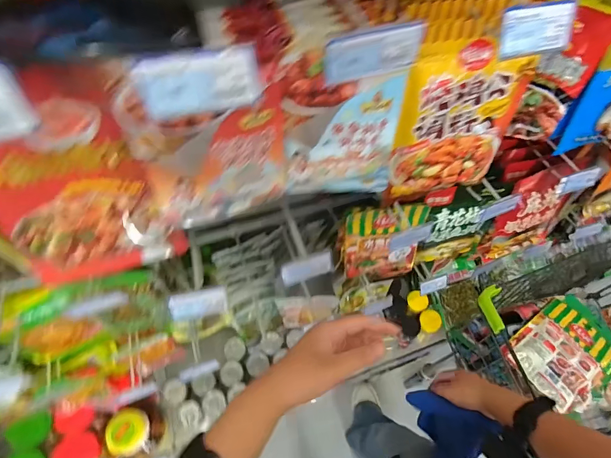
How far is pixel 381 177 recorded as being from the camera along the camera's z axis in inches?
18.82

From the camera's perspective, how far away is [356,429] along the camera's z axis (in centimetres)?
112.9

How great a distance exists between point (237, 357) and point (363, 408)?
0.446 meters

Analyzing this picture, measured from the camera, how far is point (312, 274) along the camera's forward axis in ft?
1.933

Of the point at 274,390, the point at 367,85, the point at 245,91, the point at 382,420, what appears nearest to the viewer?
the point at 245,91

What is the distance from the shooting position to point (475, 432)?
0.501 metres

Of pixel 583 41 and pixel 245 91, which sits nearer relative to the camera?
pixel 245 91

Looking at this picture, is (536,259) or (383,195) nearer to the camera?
(383,195)

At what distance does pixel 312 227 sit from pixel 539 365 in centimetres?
68.5

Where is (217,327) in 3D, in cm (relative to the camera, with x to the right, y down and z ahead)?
(-25.3, 29.2, 111.6)

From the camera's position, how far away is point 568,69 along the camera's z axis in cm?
50.1

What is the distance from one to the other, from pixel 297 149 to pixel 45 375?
837 mm

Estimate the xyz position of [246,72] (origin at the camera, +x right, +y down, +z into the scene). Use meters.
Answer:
(-0.041, -0.115, 0.274)

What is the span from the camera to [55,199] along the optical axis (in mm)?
386

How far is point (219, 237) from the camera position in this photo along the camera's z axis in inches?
40.89

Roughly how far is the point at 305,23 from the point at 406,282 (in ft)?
3.689

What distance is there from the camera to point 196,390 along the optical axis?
108.3 cm

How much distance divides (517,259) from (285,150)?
1173mm

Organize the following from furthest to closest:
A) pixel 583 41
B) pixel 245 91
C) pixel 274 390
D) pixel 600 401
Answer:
pixel 600 401 → pixel 583 41 → pixel 274 390 → pixel 245 91

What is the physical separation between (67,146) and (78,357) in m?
0.772

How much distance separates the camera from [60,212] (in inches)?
15.54

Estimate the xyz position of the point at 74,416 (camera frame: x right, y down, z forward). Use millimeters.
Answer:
(-611, 504, 1057)
